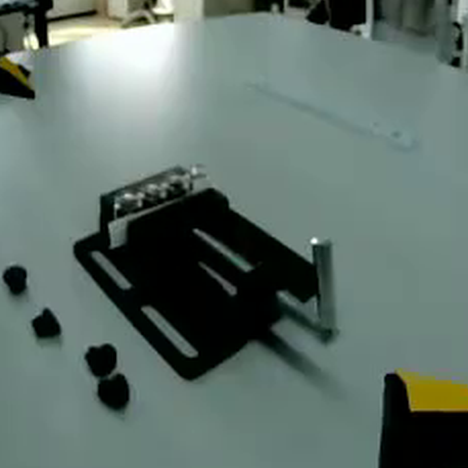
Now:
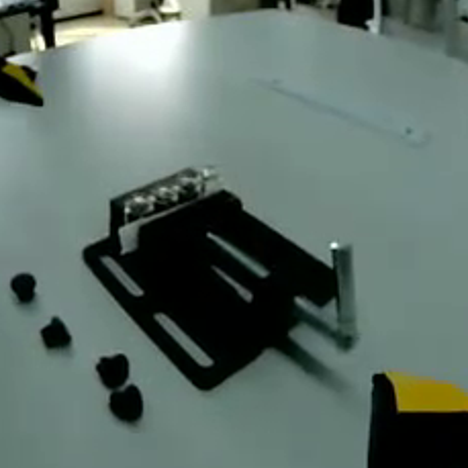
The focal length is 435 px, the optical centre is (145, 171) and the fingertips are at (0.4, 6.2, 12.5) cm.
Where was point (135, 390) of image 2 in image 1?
[122, 379]
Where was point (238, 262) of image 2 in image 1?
[223, 257]
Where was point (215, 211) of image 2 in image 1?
[202, 208]
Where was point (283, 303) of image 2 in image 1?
[266, 297]
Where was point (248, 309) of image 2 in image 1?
[232, 303]
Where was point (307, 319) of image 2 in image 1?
[290, 313]
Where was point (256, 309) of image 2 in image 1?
[240, 303]
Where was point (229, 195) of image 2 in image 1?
[217, 193]
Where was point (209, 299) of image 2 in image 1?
[195, 293]
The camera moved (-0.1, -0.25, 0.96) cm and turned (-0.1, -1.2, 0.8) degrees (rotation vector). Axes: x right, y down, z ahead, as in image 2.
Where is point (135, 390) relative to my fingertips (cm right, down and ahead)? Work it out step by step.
Same point in image 1: (122, 379)
Lens distortion: too large to triangulate
Depth ≈ 21.7 cm
Right of the camera ≈ -0.6 cm
Down from the camera ≈ 12.0 cm
From the fingertips = (right, down, depth) − fingertips = (-0.6, 12.0, 21.7) − (0.4, 6.2, 12.5) = (-1.0, 5.8, 9.2) cm
Between the fingers? no
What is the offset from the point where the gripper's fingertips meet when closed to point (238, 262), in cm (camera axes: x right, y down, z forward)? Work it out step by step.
Same point in image 1: (223, 257)
Lens distortion: small
Without the rotation = (223, 257) rotated by (0.1, 1.2, -0.8) degrees = (234, 255)
Shift in y = 255 − 262 = -7 px, too small to triangulate
Depth ≈ 27.2 cm
Right of the camera ≈ 6.0 cm
Down from the camera ≈ 5.9 cm
From the fingertips = (right, down, depth) − fingertips = (6.0, 5.9, 27.2) − (0.4, 6.2, 12.5) = (5.6, -0.3, 14.7) cm
Between the fingers? no
